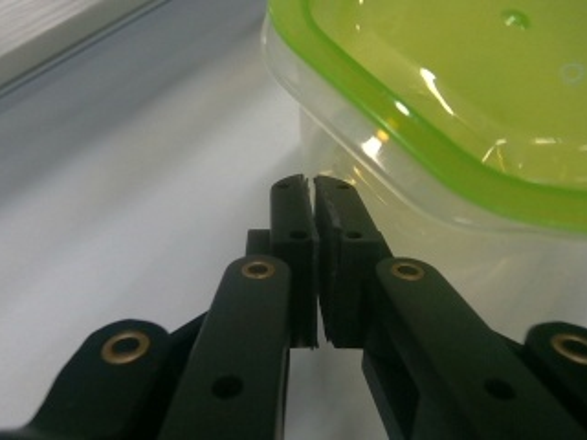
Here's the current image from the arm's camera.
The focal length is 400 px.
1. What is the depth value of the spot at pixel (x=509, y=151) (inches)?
Measured from the camera, the spot at pixel (x=509, y=151) is 5.8 inches away.
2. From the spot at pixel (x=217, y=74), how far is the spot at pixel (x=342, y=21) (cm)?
distance from the spot at pixel (x=217, y=74) to the spot at pixel (x=342, y=21) is roughly 5.9 centimetres
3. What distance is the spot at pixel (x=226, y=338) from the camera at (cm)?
The range from the camera to the spot at pixel (x=226, y=338) is 6.1 centimetres.
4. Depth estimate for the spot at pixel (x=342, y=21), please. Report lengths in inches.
The range from the camera to the spot at pixel (x=342, y=21) is 6.7 inches.
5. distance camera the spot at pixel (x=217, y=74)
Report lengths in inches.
Along the camera's viewing axis, the spot at pixel (x=217, y=74) is 6.2 inches out.
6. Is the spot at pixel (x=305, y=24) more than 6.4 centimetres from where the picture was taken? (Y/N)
Y
